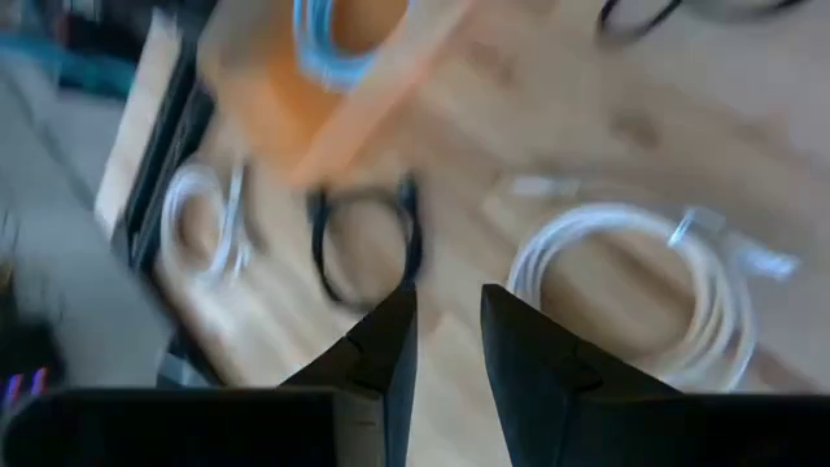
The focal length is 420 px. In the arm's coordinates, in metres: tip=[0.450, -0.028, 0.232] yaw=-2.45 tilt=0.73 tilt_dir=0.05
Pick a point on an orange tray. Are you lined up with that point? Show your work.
Orange tray: pixel (280, 90)
Going straight down, the gripper lands at: (620, 281)
Offset right in the image ≈ -0.319 m
Offset up in the image ≈ 0.200 m
Image right, in the arm's axes = (cos(yaw), sin(yaw)) = (cos(-2.45), sin(-2.45)) = (-0.770, -0.638)
Image up, in the arm's axes = (-sin(yaw), cos(yaw)) = (0.638, -0.770)
Move = offset right × image right + offset up × image up = -0.319 × (-0.770, -0.638) + 0.200 × (0.638, -0.770) = (0.373, 0.050) m
Target = tip + move = (0.450, -0.028) + (0.373, 0.050) = (0.823, 0.022) m
Distance to move = √(0.373² + 0.050²) = 0.376 m
Lined up (within 0.02 m)? 0.376 ≥ 0.02, so no
